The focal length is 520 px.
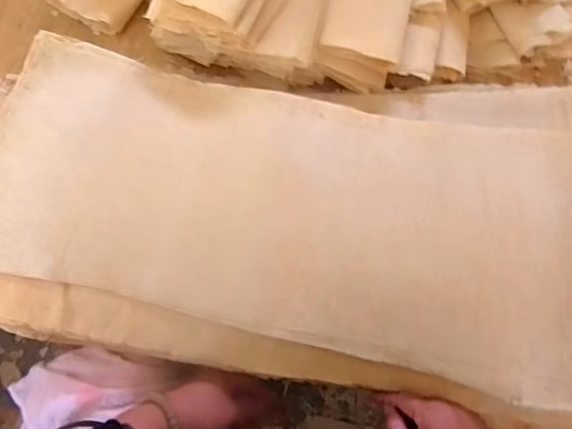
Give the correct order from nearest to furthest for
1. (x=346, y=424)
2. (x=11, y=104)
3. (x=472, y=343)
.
(x=472, y=343) < (x=11, y=104) < (x=346, y=424)

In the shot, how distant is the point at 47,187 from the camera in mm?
568

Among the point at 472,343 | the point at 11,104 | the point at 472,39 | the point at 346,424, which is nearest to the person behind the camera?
the point at 472,343

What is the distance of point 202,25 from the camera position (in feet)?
1.94

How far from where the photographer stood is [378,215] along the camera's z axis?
1.849 feet

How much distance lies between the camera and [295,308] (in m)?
0.55

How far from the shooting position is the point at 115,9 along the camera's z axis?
0.73m

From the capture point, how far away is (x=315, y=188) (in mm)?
575

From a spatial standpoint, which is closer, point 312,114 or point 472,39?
point 312,114

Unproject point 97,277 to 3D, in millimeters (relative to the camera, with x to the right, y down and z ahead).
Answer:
(-192, 62, 552)

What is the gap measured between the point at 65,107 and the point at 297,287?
335 millimetres

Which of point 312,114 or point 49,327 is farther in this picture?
point 312,114

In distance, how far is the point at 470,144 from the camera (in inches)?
22.55

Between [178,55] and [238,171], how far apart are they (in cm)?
25.1

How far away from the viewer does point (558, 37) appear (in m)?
0.71

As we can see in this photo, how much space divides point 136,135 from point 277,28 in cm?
21.3

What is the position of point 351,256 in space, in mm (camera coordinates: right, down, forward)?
(70, 43, 559)

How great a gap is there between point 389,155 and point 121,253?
30.8cm

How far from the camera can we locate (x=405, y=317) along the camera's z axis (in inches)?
21.57

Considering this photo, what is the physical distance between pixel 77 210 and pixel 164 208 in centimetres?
8.9

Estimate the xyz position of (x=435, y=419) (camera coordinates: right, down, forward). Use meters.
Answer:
(0.148, 0.201, 0.536)

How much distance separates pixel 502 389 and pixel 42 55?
0.62 m

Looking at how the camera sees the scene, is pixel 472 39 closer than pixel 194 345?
No
